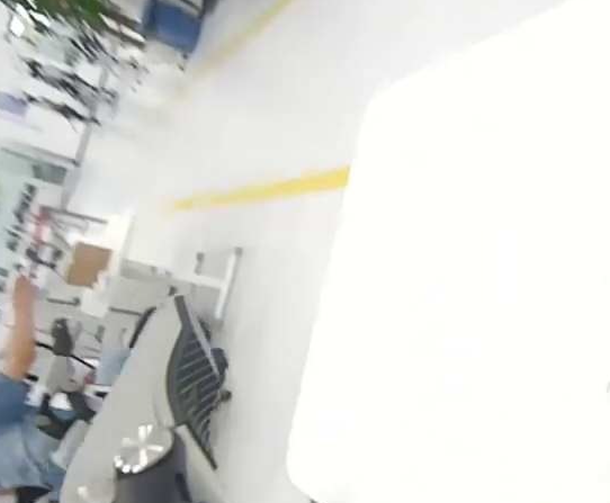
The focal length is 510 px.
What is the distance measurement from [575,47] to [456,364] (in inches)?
13.18

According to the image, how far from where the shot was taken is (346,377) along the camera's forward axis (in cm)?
64.5

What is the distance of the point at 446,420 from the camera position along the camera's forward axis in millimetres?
473

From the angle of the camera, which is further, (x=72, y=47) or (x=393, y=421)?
(x=72, y=47)

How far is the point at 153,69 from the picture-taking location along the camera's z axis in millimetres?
5902

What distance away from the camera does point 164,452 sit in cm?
8.8

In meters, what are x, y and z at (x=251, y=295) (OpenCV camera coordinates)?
(-0.238, 0.238, 2.818)

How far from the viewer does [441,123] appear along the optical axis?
60.9 cm

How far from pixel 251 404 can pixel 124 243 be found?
3.761 feet

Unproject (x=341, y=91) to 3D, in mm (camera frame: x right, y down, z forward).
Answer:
(208, -777, 2497)

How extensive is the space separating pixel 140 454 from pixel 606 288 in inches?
14.73

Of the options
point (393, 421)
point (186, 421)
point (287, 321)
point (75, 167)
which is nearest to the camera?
point (186, 421)

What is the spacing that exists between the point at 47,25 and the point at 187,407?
20.510 ft

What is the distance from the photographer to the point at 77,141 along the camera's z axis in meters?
6.299

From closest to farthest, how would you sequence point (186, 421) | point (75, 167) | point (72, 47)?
1. point (186, 421)
2. point (72, 47)
3. point (75, 167)

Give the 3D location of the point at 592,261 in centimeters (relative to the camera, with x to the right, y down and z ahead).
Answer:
(23.8, 0.8, 37.0)

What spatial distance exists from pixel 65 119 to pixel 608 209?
659.0cm

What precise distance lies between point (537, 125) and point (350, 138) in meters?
1.847

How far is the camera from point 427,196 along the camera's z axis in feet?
1.960

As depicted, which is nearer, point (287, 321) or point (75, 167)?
point (287, 321)

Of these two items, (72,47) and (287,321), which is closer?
(287,321)

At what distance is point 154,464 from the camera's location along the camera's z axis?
0.086 m

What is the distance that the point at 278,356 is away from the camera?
236.2 cm
